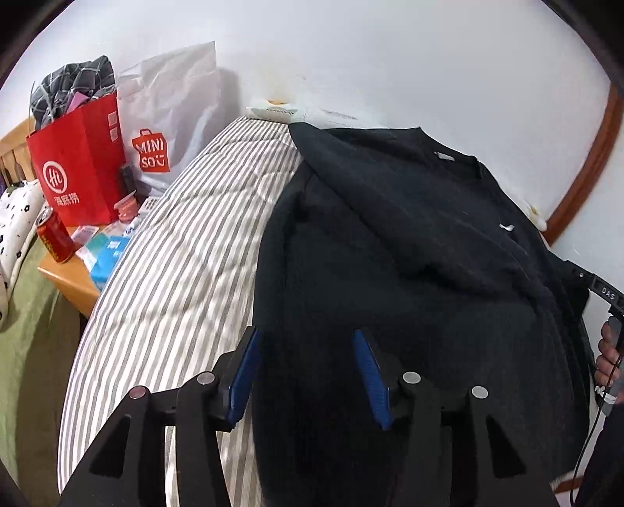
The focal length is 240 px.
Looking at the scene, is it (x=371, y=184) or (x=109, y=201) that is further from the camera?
(x=109, y=201)

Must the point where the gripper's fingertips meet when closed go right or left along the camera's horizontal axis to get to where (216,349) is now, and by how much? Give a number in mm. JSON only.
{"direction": "left", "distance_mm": 63}

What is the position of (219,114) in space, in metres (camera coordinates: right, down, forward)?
(-0.177, -0.310, 0.379)

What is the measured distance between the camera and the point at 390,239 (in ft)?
0.652

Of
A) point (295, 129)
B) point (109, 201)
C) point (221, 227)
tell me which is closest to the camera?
point (221, 227)

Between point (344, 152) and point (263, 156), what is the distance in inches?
4.46

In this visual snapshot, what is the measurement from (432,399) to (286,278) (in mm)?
131

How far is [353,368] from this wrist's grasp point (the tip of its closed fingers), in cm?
4.2

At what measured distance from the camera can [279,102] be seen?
1.267 ft

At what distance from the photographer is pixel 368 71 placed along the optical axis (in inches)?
13.18

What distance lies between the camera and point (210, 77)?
1.012ft

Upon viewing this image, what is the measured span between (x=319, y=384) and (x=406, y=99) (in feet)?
1.689

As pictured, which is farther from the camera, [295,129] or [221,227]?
[295,129]

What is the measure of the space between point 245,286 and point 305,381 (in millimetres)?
87

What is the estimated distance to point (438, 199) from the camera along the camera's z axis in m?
0.310

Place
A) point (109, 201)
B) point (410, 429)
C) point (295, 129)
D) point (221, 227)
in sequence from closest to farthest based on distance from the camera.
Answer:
point (410, 429), point (221, 227), point (295, 129), point (109, 201)

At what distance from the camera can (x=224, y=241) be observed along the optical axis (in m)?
0.206

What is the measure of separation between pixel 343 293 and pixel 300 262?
4.2 cm

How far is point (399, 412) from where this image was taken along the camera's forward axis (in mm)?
64

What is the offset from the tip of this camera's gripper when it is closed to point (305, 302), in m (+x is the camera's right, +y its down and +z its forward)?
(-0.002, -0.013, 0.037)

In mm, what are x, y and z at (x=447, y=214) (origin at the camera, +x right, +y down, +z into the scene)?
(187, -76, 280)

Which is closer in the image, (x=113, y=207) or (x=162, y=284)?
(x=162, y=284)

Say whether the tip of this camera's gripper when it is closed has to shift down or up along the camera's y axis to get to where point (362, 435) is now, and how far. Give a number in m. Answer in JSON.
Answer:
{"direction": "down", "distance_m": 0.065}

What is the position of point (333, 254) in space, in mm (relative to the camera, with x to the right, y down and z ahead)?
(20, -13, 198)

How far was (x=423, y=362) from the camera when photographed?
151 mm

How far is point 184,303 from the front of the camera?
6.40 inches

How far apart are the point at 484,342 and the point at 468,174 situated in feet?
1.318
